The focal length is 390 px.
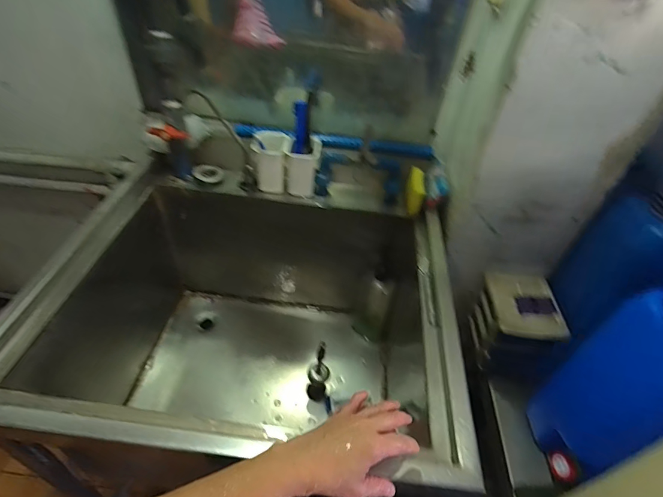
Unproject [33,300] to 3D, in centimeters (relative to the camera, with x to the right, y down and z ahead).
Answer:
(-48.6, 8.6, 63.2)

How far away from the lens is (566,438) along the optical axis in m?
0.670

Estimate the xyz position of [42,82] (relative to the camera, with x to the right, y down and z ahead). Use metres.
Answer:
(-0.919, -0.528, 1.228)

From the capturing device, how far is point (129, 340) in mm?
1010

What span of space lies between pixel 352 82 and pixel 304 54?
0.129m

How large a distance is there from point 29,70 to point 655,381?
165.8 cm

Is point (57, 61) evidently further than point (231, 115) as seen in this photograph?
Yes

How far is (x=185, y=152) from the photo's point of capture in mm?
935

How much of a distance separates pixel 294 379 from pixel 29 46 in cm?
121.4

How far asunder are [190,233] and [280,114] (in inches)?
16.24

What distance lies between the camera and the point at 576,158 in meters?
0.683

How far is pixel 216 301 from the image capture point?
3.904 ft

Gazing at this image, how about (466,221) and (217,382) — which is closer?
(466,221)

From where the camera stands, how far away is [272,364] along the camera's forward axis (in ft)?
3.501

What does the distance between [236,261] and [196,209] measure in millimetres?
285

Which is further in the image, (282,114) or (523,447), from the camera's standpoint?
(282,114)

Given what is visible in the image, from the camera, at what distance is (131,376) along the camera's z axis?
0.974 m

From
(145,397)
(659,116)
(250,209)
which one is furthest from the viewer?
(250,209)

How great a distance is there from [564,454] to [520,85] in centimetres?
64.0

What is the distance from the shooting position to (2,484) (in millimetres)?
1199

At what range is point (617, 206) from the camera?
719mm

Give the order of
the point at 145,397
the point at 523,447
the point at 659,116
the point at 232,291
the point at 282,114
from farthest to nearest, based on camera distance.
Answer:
the point at 232,291, the point at 282,114, the point at 145,397, the point at 523,447, the point at 659,116

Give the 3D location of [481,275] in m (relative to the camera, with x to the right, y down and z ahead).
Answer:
(0.340, 0.062, 0.880)
